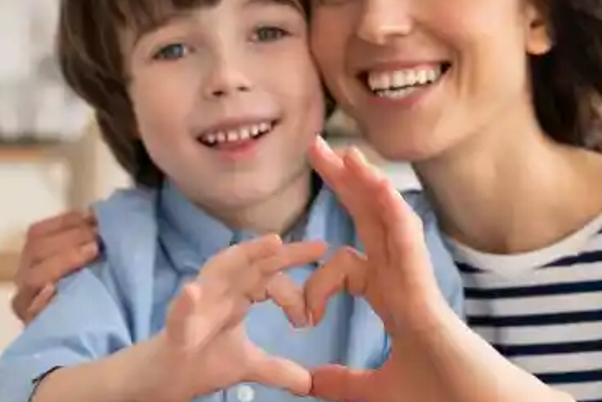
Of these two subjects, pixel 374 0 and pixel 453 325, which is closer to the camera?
pixel 453 325

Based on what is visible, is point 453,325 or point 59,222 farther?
point 59,222

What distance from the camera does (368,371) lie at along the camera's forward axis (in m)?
1.00

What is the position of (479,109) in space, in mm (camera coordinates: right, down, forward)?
(161, -83, 1209)

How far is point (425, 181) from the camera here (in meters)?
1.31

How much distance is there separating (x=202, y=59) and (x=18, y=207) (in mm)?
2676

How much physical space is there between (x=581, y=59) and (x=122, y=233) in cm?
47

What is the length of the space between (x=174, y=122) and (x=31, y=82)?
3.04 m

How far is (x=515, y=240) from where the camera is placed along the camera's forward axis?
1.26 metres

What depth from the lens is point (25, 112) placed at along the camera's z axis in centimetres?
398

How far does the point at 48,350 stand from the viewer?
113 centimetres

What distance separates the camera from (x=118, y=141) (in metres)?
1.35

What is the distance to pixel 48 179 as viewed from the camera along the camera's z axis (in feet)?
12.4

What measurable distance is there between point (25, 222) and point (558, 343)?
2.77 metres

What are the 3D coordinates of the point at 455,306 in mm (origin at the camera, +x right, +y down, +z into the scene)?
(138, 94, 1206)

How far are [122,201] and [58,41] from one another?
20cm

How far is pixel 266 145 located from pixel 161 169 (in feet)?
0.47

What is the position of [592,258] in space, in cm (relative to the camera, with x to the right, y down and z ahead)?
(26, 5, 120)

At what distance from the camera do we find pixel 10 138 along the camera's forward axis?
13.0ft

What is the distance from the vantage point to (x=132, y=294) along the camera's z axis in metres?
1.20

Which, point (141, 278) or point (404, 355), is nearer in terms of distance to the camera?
point (404, 355)
